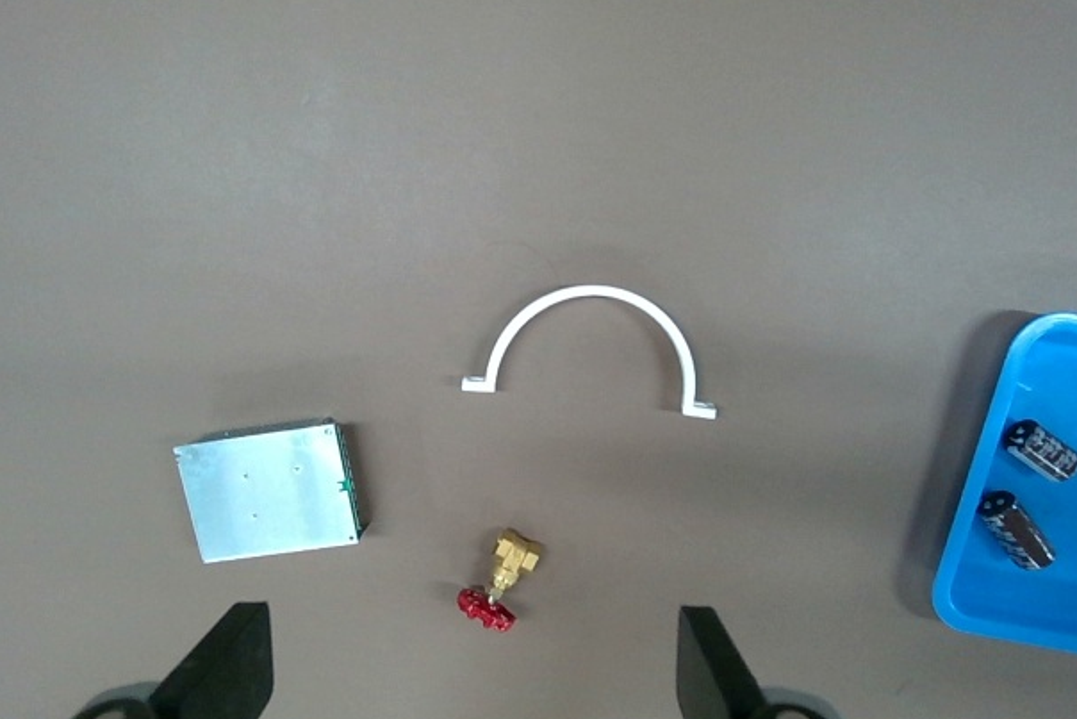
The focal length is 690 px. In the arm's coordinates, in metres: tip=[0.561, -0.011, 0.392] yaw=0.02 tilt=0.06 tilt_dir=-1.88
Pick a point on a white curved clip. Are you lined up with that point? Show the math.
White curved clip: at (473, 384)
Where the gripper would land: (514, 388)
Offset right in the picture ≈ -0.031 m
Offset up in the picture ≈ 0.008 m
Picture right, in the arm's axes = (cos(yaw), sin(yaw)) = (cos(0.02), sin(0.02)) = (1.000, 0.020)
Picture up, in the arm's axes = (-sin(yaw), cos(yaw)) = (-0.020, 1.000)
Move = offset right × picture right + offset up × picture up = -0.031 × (1.000, 0.020) + 0.008 × (-0.020, 1.000) = (-0.031, 0.007) m
New position = tip + move = (0.561, -0.011) + (-0.031, 0.007) = (0.530, -0.004) m
Distance to move = √((-0.031)² + 0.007²) = 0.032 m
Lined up (within 0.02 m)? 0.032 ≥ 0.02, so no
